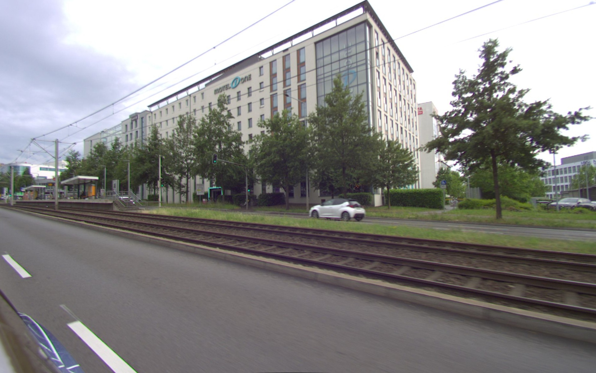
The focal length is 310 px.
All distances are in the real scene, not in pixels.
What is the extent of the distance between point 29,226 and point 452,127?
84.3ft

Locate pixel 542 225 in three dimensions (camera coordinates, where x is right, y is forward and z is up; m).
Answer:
(14.53, 18.08, -2.25)

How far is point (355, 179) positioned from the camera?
38.0m

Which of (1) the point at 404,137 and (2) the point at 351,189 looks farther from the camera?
(1) the point at 404,137

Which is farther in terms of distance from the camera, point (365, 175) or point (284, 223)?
point (365, 175)

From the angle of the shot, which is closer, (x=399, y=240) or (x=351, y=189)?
(x=399, y=240)

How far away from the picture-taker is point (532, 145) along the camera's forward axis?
18.6 metres

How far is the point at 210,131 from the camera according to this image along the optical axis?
137 feet

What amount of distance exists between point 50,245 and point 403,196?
36.4 m

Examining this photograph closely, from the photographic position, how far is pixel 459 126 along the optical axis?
21904 millimetres

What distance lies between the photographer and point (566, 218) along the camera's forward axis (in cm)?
2178

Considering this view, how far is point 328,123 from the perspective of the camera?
92.3ft

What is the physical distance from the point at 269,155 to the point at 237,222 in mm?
15509

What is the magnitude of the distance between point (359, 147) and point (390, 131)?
20.4 metres

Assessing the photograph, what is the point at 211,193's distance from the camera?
56449 mm

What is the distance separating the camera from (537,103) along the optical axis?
19853 millimetres

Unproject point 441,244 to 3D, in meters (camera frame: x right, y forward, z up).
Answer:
(4.54, 9.49, -1.74)

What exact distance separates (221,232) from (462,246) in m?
8.89

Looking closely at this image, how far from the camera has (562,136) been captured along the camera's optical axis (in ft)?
58.9

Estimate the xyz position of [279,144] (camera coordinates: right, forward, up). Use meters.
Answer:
(-1.32, 29.70, 3.83)

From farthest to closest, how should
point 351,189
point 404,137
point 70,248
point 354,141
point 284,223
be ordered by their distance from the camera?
point 404,137 → point 351,189 → point 354,141 → point 284,223 → point 70,248

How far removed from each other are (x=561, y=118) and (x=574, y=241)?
12.4 m

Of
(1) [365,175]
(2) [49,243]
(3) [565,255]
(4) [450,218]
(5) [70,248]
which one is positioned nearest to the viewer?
(3) [565,255]
